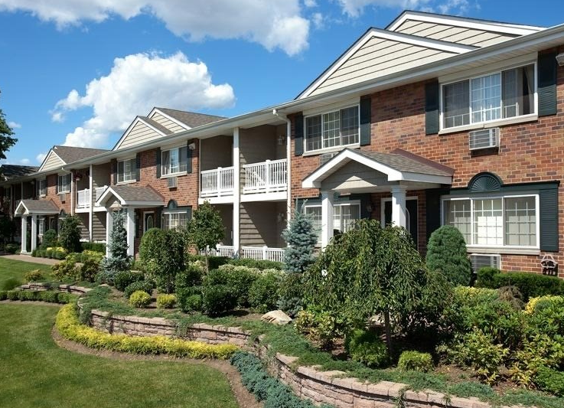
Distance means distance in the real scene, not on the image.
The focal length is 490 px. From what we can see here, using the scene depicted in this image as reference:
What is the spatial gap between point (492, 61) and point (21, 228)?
38.2m

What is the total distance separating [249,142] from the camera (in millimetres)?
19247

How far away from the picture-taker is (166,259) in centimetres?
1306

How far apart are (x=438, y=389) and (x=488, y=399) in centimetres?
56

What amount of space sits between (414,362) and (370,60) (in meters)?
11.2

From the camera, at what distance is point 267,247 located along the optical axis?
17.9 m

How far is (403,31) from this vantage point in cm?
1661

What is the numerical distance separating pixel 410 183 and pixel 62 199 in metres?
28.3

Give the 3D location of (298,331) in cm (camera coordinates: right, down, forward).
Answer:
(31, 234, 892)

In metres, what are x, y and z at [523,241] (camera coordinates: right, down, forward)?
(5.41, 0.84, 10.84)

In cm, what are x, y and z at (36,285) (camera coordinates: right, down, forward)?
(-873, 291, 1723)

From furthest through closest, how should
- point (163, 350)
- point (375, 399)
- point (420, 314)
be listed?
point (163, 350) > point (420, 314) > point (375, 399)

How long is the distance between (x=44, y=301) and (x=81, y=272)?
6.25 ft

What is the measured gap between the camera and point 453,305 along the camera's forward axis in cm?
700

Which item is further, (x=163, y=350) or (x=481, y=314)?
(x=163, y=350)

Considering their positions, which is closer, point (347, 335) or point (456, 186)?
point (347, 335)

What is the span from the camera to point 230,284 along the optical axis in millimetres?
11473

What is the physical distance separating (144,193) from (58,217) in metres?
14.7

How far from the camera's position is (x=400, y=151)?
13167mm

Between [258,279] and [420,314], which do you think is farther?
[258,279]

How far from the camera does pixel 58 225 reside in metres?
34.0

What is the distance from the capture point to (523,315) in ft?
21.8

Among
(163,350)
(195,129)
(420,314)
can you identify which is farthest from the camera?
(195,129)
